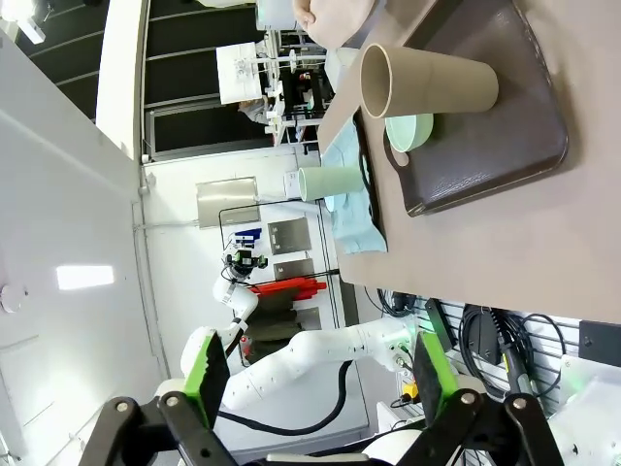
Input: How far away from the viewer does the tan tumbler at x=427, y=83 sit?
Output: The tan tumbler at x=427, y=83 has a depth from the camera of 336 mm.
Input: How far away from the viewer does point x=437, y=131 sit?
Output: Point x=437, y=131 has a depth from the camera of 530 mm.
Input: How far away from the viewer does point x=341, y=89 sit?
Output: Point x=341, y=89 has a depth from the camera of 964 mm.
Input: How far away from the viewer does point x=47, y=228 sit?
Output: Point x=47, y=228 has a depth from the camera of 1921 mm.
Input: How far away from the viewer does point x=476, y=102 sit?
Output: Point x=476, y=102 has a depth from the camera of 372 mm.
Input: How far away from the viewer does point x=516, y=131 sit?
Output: Point x=516, y=131 has a depth from the camera of 358 mm.
